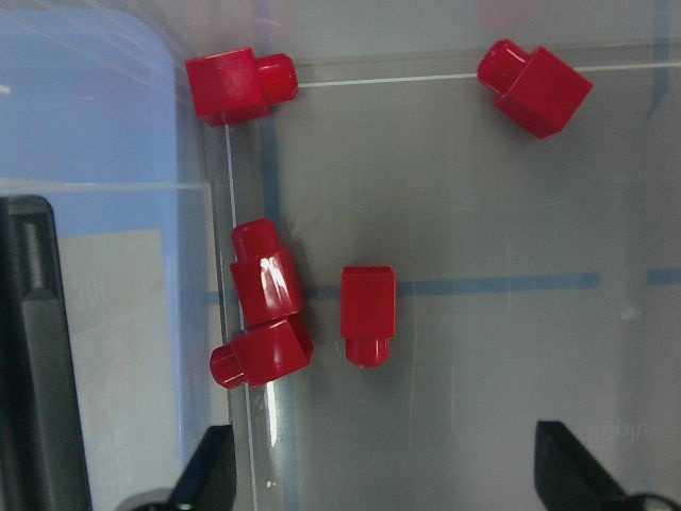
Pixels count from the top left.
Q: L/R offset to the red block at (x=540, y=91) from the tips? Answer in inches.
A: Right by 3.7 inches.
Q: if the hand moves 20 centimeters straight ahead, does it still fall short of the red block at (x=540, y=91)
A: No.
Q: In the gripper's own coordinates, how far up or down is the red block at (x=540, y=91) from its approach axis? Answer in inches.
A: Up by 5.3 inches.
